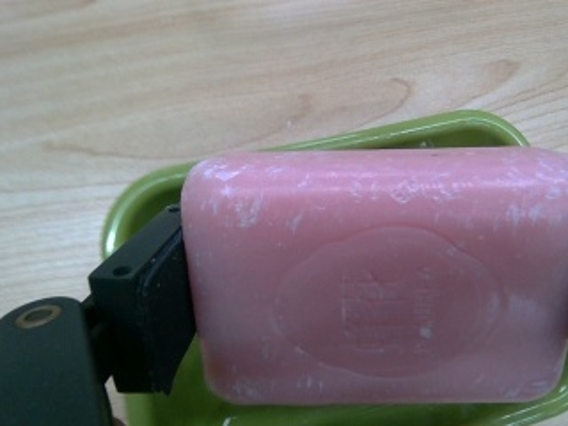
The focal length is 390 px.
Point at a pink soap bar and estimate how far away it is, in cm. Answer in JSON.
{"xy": [387, 261], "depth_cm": 7.0}
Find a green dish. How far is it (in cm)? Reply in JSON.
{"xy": [462, 128], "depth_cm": 11.4}
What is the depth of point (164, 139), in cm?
14.5
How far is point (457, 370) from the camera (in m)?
0.078
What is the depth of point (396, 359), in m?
0.077
